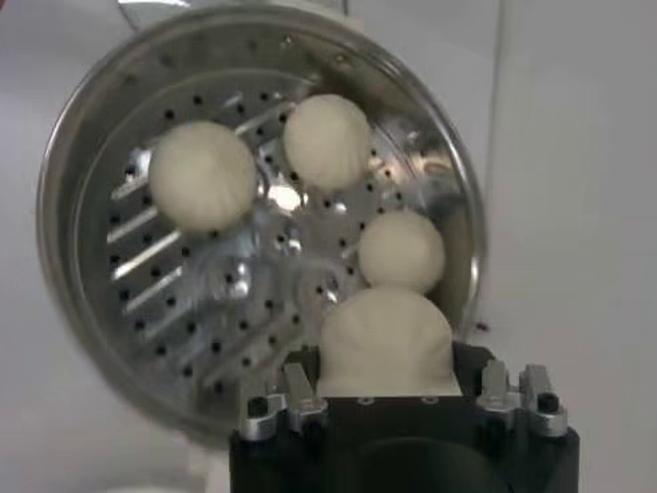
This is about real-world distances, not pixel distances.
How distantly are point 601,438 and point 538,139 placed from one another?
17.14 inches

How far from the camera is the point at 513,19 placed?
26.35 inches

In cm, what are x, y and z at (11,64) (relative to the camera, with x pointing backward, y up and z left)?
(-46.1, 17.7, 30.9)

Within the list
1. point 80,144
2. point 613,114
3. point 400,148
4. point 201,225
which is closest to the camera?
point 80,144

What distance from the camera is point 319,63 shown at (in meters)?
0.364

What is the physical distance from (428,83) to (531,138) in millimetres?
171

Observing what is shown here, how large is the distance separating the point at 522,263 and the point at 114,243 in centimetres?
49.8

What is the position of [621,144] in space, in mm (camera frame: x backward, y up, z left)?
(-678, 167, -478)

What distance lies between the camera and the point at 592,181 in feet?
2.123

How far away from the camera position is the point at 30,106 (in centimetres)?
45.8

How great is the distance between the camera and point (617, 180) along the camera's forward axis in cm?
66.2

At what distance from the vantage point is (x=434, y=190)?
38.4cm

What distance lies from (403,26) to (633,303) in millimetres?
546

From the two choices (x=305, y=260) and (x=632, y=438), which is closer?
(x=305, y=260)

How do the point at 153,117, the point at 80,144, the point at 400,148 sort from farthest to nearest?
the point at 400,148, the point at 153,117, the point at 80,144

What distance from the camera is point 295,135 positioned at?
1.108ft

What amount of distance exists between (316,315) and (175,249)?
0.384ft

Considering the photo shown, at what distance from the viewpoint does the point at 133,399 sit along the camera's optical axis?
273 mm

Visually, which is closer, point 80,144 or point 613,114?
point 80,144

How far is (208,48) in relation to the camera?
33.2 centimetres

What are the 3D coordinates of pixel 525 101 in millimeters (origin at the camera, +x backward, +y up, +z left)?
(-636, 217, -294)

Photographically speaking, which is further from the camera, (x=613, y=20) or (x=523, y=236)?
(x=613, y=20)

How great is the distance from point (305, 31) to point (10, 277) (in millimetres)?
344
